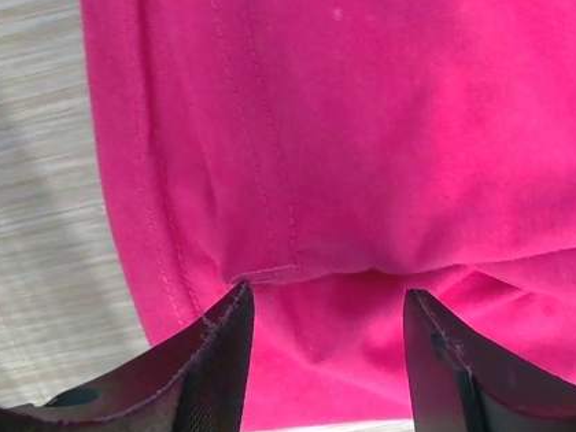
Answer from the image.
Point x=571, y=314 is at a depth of 0.167 metres.
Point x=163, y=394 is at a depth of 0.078 metres.
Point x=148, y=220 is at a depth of 0.160 metres.
